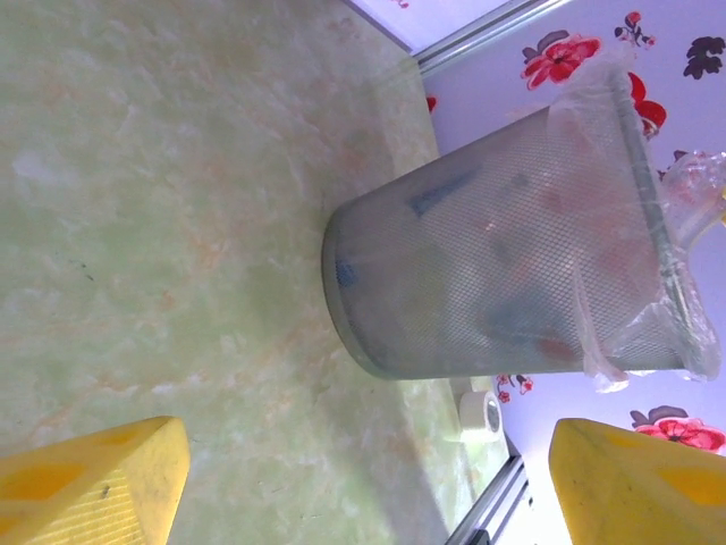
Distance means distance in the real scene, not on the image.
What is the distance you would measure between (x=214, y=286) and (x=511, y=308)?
0.738 ft

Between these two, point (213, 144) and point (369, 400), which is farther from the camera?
point (369, 400)

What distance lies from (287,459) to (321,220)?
228mm

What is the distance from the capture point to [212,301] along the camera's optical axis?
327 millimetres

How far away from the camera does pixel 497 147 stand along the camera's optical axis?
356 millimetres

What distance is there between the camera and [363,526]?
0.405 metres

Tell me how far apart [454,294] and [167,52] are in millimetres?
296

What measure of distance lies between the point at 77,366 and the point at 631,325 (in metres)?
0.339

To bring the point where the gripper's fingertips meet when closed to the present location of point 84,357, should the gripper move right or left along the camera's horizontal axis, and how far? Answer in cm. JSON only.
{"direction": "left", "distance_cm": 15.8}

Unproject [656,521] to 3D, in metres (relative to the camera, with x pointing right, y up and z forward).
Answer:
(0.041, -0.035, 0.061)

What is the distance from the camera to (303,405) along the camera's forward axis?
0.378m

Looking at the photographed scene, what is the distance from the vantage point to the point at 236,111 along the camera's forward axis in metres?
0.392

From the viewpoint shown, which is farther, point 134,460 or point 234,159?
point 234,159

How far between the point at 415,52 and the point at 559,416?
68.2cm

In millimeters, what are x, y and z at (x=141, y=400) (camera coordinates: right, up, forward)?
(-135, -78, 269)

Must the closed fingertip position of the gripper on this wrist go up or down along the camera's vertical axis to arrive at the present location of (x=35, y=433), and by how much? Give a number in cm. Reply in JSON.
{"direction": "down", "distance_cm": 5.1}

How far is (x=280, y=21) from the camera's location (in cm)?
47.9

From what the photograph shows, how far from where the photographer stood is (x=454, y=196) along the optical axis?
36.8 cm

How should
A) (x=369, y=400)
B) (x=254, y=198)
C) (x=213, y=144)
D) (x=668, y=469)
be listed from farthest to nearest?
(x=369, y=400) → (x=254, y=198) → (x=213, y=144) → (x=668, y=469)

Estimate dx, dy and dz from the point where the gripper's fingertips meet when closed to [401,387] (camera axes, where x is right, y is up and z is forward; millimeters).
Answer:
(42, -102, 415)

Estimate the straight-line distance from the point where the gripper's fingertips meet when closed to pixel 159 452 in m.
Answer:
0.041

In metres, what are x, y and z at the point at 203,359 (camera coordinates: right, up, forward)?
(-0.111, -0.061, 0.310)

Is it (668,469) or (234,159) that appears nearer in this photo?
(668,469)

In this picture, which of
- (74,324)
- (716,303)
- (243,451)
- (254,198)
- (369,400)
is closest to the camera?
(74,324)

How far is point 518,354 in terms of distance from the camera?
0.362 meters

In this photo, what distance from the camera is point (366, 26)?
0.659 m

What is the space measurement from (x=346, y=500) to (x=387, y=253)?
0.222 m
